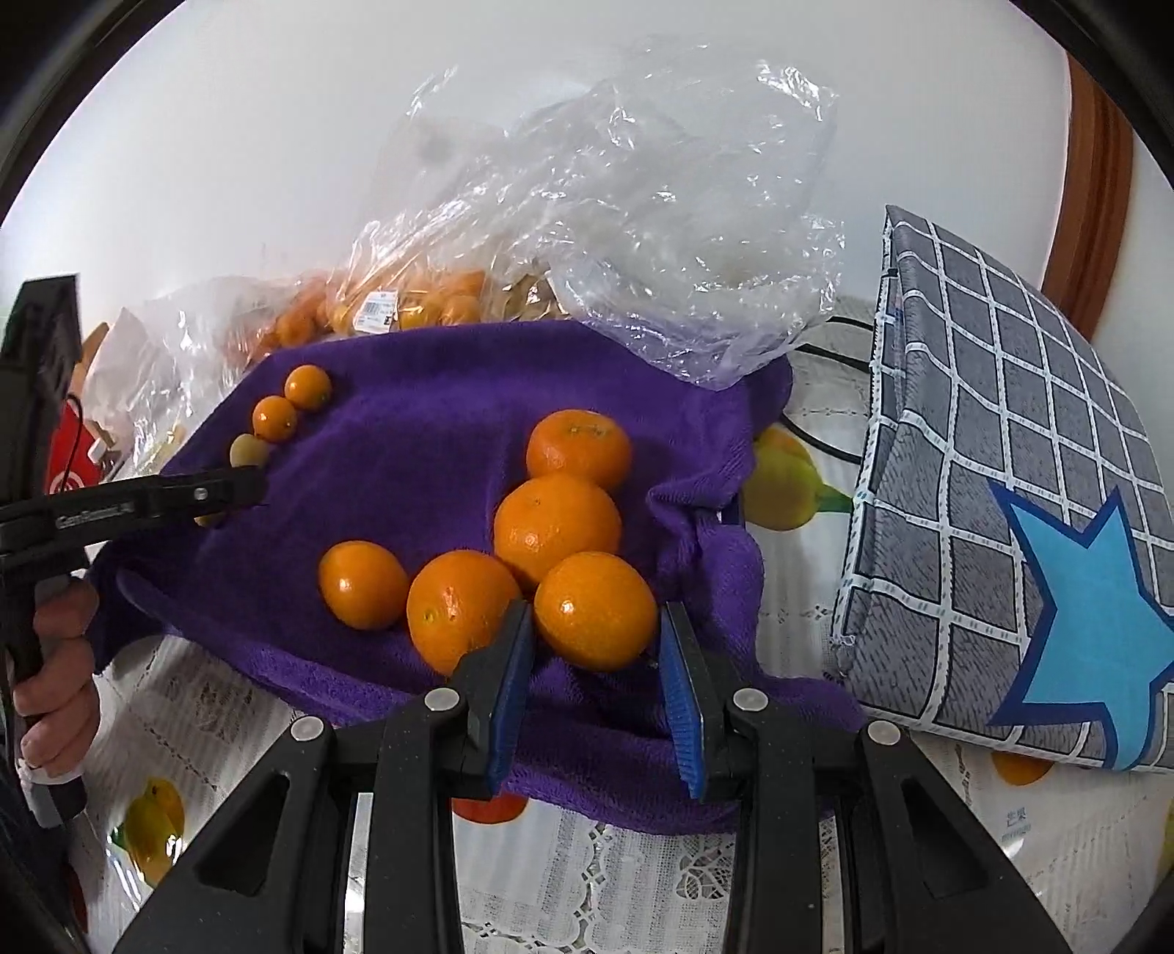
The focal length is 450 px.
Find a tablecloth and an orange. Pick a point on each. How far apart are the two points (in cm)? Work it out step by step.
Tablecloth: at (660, 880), depth: about 9.3 cm
Orange: at (594, 610), depth: about 10.8 cm
Offset across the image: about 8.3 cm
Depth offset = 10.8 - 9.3 = 1.5 cm
Distance = sqrt(offset across the image^2 + depth offset^2) = sqrt(8.3^2 + 1.5^2) = 8.4 cm
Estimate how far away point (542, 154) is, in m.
0.27
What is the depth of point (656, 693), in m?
0.12
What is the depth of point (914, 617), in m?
0.12
